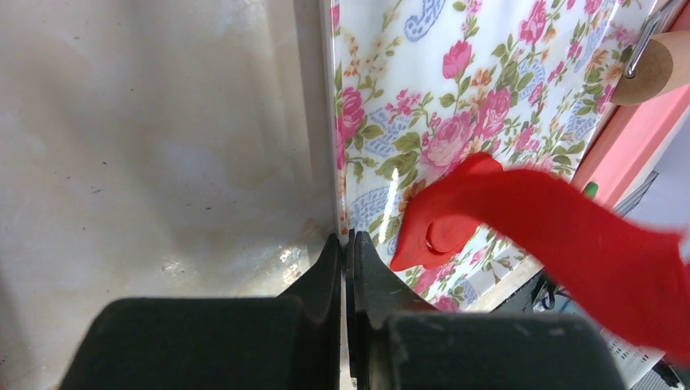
| the wooden roller at pixel [662, 71] left-right relation to gripper | Right. |
| jaw tips to the wooden roller at pixel [662, 71] forward along the gripper's axis | 4.4 inches. |
| remaining stroke from fingertips to the floral tray at pixel [468, 76] | 1.8 inches. |
| the floral tray at pixel [468, 76] horizontal side vs hand | Right. |
